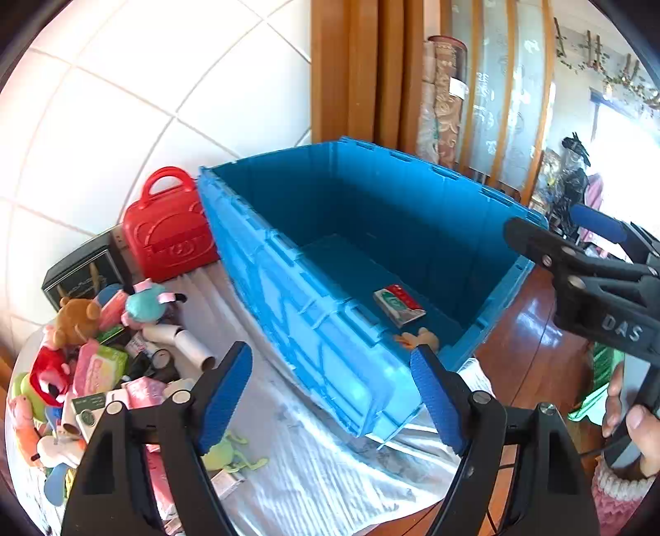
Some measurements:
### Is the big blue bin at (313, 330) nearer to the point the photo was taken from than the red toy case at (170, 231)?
Yes

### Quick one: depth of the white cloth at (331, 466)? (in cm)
Approximately 31.9 cm

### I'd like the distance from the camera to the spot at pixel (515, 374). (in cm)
Approximately 115.6 cm

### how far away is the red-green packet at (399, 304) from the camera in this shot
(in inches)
Approximately 21.7 in

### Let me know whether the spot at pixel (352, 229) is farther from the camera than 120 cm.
No

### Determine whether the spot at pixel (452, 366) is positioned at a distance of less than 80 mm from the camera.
No

